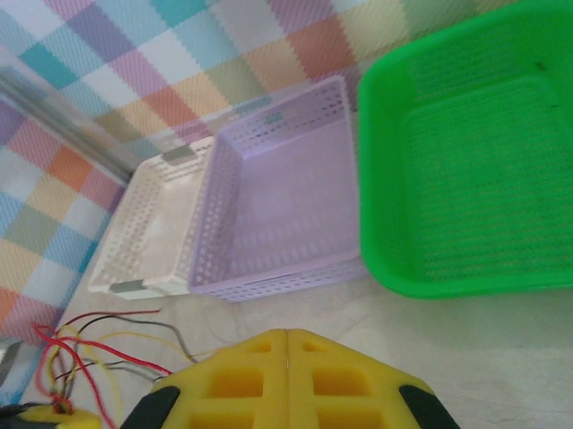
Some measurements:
the point at (x=218, y=172) or the point at (x=566, y=138) nearer camera	point at (x=566, y=138)
lens-to-point at (x=334, y=46) distance (millimetres)	555
the point at (x=484, y=307) camera range (millimetres)	366
the point at (x=44, y=288) depth value (millimetres)	773
the point at (x=261, y=341) z-depth (millimetres)	83
the point at (x=226, y=147) distance from lens (millimetres)	670
point-to-point distance the point at (x=226, y=147)–the point at (x=218, y=172) (millimetres)	69
